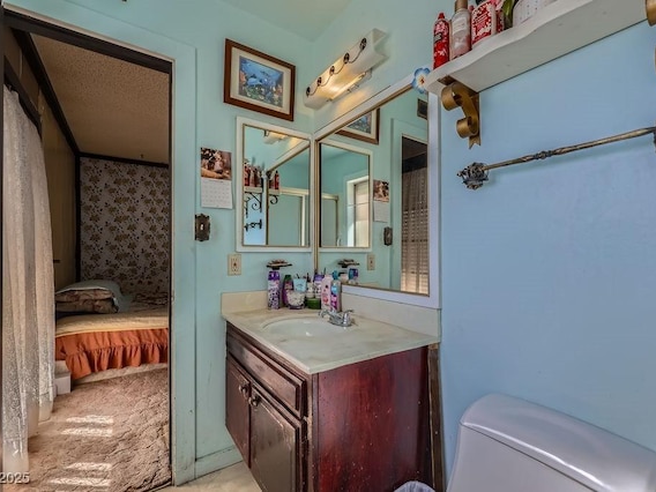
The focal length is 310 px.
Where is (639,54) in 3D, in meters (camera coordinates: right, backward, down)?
(0.75, -0.74, -0.46)

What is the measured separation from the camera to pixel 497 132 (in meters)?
1.03

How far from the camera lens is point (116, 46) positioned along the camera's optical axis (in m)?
1.45

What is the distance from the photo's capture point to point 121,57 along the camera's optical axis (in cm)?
149

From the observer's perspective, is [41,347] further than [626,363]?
Yes

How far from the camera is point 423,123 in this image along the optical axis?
4.20 ft

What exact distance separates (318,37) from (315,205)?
103 centimetres

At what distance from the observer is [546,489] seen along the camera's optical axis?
2.36 ft

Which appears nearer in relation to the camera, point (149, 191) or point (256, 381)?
point (256, 381)

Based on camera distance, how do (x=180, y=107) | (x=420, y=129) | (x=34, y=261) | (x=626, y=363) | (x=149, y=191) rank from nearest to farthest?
(x=626, y=363)
(x=420, y=129)
(x=180, y=107)
(x=34, y=261)
(x=149, y=191)

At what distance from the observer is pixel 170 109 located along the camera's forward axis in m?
1.59

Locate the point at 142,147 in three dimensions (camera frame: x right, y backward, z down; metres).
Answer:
(-2.48, -4.24, -1.32)

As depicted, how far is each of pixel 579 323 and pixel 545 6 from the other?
0.82 m

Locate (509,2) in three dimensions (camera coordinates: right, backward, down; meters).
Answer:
(0.50, -0.84, -0.66)

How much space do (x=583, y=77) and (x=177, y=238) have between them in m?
1.68

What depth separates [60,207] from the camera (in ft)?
11.3

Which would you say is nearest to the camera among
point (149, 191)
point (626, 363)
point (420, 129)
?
point (626, 363)

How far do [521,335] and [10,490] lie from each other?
2.38 metres

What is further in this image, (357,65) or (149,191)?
(149,191)

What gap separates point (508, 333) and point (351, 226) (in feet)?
3.16

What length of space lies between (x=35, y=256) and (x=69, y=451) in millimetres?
1164

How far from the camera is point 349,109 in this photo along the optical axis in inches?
66.8

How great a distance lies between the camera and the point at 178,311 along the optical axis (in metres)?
1.58
